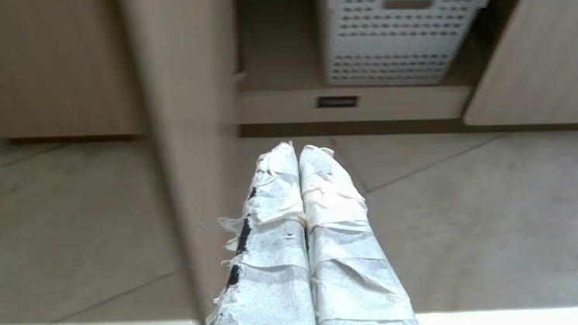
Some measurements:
how far past the surface at (71, 302) is the surface at (439, 88), depth-wise
[cm]
Answer: ~15.2 cm
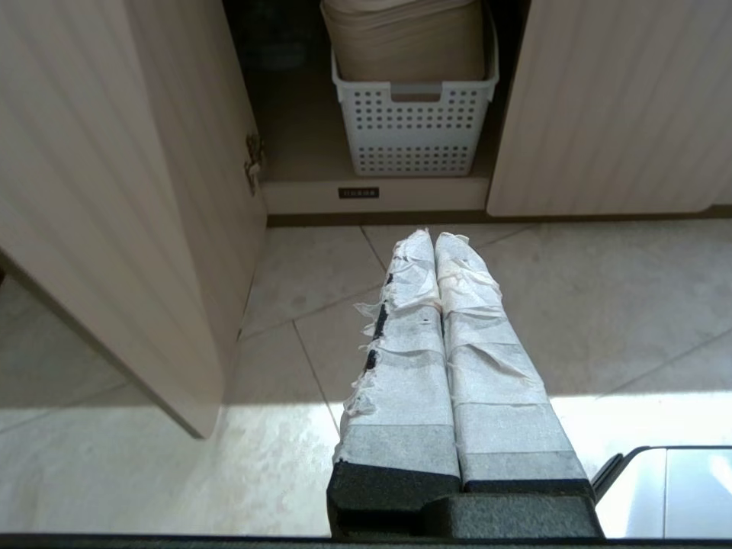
how far past the surface at (94, 186) is the surface at (681, 403), depth-wise
[cm]
Answer: ~28.8 cm
